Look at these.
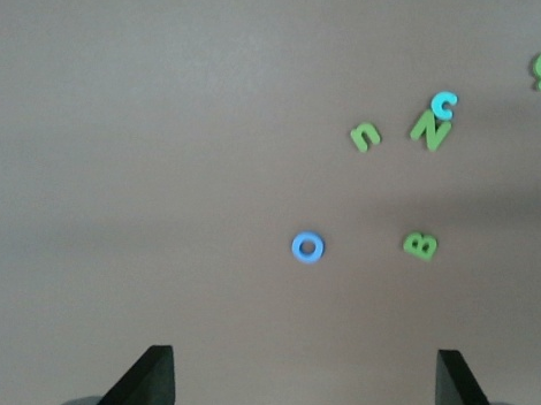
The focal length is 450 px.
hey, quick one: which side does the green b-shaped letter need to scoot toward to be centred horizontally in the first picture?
left
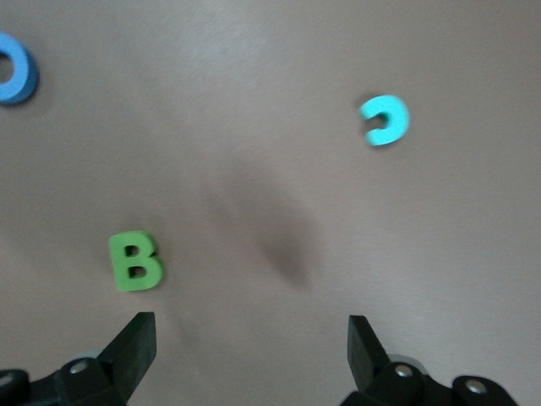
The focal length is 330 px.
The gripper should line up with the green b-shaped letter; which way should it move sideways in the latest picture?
left
